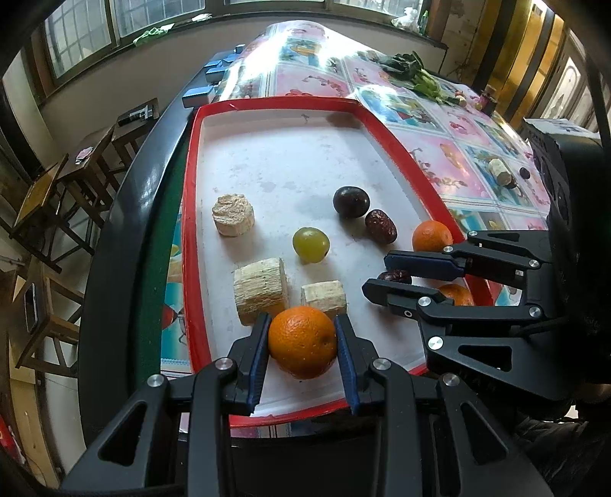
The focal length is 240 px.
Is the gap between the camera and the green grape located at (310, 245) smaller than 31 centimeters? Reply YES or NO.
YES
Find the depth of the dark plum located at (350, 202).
17.5 centimeters
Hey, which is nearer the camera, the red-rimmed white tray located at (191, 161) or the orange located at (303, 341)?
The orange
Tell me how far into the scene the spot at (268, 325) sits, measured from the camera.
11.0 centimeters
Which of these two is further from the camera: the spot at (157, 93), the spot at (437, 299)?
The spot at (157, 93)
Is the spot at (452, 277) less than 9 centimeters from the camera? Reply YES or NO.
NO
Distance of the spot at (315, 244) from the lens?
15.5 centimeters
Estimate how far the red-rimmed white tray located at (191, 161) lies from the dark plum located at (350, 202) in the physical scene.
14.0 centimeters
